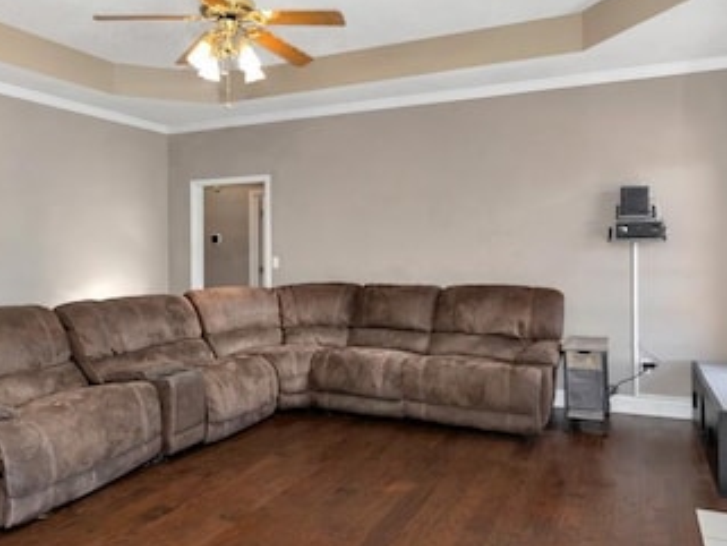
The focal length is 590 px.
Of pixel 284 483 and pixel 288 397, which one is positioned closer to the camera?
pixel 284 483

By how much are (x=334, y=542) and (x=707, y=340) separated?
325 cm

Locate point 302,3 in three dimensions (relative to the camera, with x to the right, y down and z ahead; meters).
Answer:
(-0.39, -1.78, 3.84)

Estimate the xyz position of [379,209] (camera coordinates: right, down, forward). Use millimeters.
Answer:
(158, -601, 5493)

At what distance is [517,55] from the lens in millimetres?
4296

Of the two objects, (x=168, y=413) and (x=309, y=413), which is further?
(x=309, y=413)

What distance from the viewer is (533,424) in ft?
13.0

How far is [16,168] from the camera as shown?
4998mm

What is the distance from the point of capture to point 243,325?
515 cm

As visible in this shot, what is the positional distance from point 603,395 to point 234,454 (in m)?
2.59

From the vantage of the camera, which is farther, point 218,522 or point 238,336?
point 238,336

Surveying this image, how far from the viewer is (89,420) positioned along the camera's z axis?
125 inches

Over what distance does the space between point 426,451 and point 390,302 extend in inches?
61.7

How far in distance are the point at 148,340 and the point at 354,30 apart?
2759mm

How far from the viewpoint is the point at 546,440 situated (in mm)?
4021

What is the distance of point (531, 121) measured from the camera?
484cm

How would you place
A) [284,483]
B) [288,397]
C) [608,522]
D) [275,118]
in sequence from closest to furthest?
[608,522] < [284,483] < [288,397] < [275,118]

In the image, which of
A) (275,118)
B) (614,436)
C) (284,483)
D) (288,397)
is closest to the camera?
(284,483)

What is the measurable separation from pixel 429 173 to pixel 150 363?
2.78m

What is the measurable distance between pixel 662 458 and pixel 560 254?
176 cm

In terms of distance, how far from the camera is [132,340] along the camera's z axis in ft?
14.0

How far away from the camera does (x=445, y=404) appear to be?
424 cm

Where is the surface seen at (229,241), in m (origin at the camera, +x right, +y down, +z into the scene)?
(-1.84, -0.46, 8.26)
